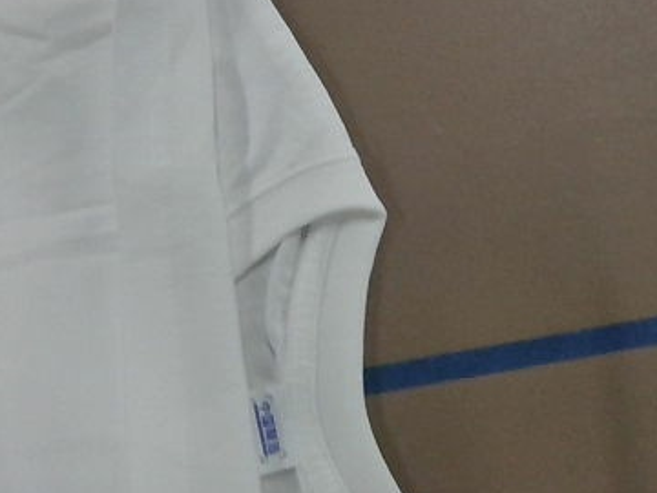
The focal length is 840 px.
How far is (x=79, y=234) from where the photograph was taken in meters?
0.341

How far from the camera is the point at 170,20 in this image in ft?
1.153

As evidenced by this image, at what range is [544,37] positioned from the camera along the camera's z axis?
31.7 centimetres

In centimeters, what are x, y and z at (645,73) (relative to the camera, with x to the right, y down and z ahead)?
(12.0, -6.5, 30.6)

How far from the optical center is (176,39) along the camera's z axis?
35.0 centimetres

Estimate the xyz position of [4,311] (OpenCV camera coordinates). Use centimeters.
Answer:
(-12.2, 2.4, 34.1)

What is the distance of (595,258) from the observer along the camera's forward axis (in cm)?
30.1

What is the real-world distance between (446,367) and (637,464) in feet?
0.244

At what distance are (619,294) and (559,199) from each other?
41 mm

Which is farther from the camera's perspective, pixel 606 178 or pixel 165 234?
pixel 165 234

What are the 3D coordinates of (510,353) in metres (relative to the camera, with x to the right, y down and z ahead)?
(0.065, 0.039, 0.302)

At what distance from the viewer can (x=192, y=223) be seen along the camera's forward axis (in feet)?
1.086

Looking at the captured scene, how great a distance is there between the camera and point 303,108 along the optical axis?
332 mm

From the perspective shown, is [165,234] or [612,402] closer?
[612,402]

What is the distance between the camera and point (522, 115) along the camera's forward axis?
314 millimetres

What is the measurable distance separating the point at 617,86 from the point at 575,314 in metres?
0.088

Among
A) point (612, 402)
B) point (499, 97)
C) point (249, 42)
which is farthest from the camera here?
point (249, 42)

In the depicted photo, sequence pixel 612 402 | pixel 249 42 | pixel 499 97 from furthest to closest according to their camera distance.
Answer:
pixel 249 42, pixel 499 97, pixel 612 402

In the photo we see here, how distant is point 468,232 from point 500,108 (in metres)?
0.050

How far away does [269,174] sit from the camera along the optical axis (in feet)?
1.085

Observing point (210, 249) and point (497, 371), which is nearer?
point (497, 371)

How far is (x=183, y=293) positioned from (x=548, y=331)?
13.6cm

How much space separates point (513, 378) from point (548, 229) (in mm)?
56
